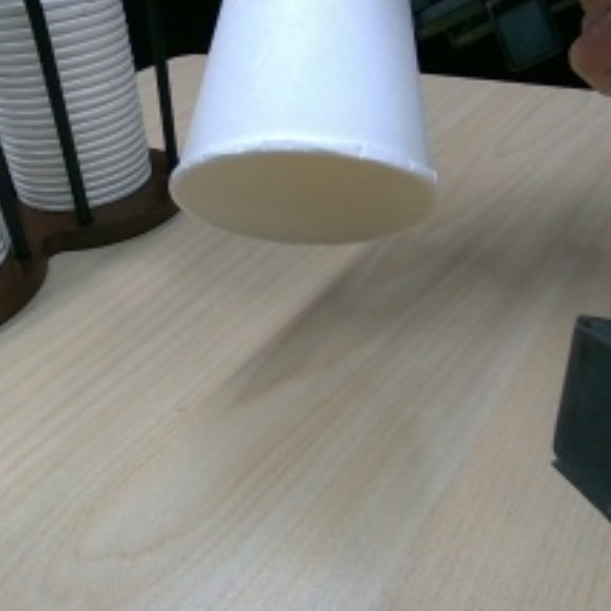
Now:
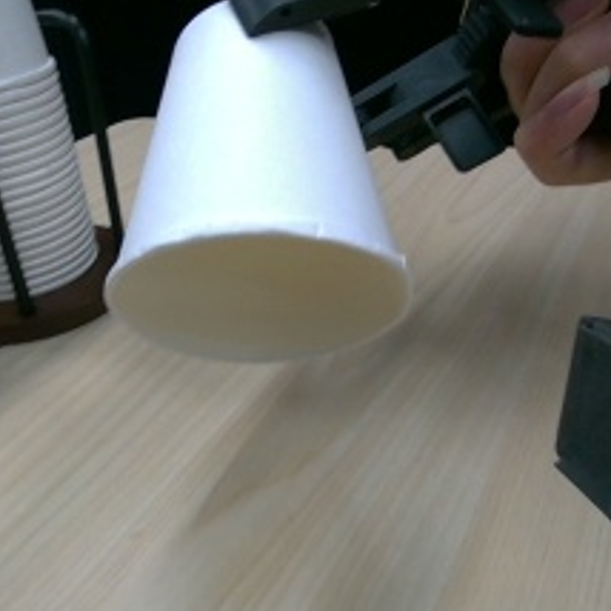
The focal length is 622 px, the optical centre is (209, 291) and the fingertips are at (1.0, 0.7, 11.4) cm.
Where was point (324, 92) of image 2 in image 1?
[379, 3]
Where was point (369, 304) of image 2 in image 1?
[403, 217]
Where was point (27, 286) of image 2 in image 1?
[86, 197]
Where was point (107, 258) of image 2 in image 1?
[160, 176]
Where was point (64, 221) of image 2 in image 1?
[121, 136]
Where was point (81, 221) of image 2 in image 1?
[137, 138]
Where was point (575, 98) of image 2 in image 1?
out of view
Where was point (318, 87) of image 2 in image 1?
out of view
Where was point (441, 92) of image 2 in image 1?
out of view
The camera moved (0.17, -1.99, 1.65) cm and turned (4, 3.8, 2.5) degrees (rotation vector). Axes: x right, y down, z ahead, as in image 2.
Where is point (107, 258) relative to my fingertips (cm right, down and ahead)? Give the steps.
Match in image 1: (160, 176)
Lens distortion: small
With the camera's turn undone = (160, 176) rotated by (-4, -3.8, -2.5) degrees = (115, 223)
Disparity in y = 223 - 258 = -35 px
Pixels from centre = 223 - 291 = -68 px
Depth = (focal length * move down - pixels from centre * move ahead) / disparity = (622 * (-1.99) - (-68) * 1.65) / (-35) = (-1237.78 - (-112.2)) / (-35) = -1125.58 / (-35) = 32.2 cm
Right of the camera = (x - centre x) * depth / focal length = (107 - 209) * 32.2 / 622 = -5.3 cm
Down from the camera = (y - centre y) * depth / focal length = (258 - 291) * 32.2 / 622 = -1.7 cm
Offset = (right, down, depth) - fingertips = (-5.3, -1.7, 32.2) - (1.0, 0.7, 11.4) = (-6.3, -2.4, 20.8) cm
Would closing now pinch that exact spot? no
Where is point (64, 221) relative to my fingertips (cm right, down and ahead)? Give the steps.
Match in image 1: (121, 136)
Lens distortion: small
With the camera's turn undone = (121, 136) rotated by (-4, -3.8, -2.5) degrees = (74, 185)
Disparity in y = 185 - 221 = -36 px
Pixels from centre = 185 - 291 = -106 px
Depth = (focal length * move down - pixels from centre * move ahead) / disparity = (622 * (-1.99) - (-106) * 1.65) / (-36) = (-1237.78 - (-174.9)) / (-36) = -1062.88 / (-36) = 29.5 cm
Right of the camera = (x - centre x) * depth / focal length = (64 - 209) * 29.5 / 622 = -6.9 cm
Down from the camera = (y - centre y) * depth / focal length = (221 - 291) * 29.5 / 622 = -3.3 cm
Offset = (right, down, depth) - fingertips = (-6.9, -3.3, 29.5) - (1.0, 0.7, 11.4) = (-7.9, -4.0, 18.1) cm
Would closing now pinch that exact spot? no
